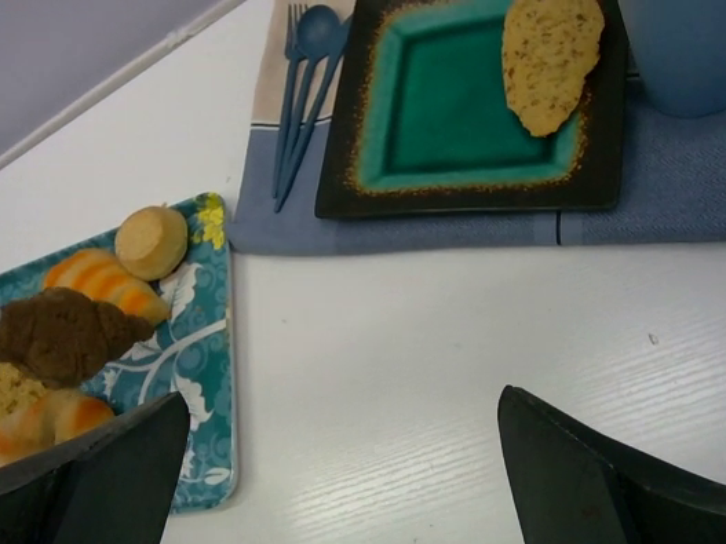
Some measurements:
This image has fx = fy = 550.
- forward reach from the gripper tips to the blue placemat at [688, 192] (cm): 17.8
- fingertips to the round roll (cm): 35.9
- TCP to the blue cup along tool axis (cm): 19.9
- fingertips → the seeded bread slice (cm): 30.5
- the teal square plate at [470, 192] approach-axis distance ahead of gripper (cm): 22.1
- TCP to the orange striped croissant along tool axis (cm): 24.9
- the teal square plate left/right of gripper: right
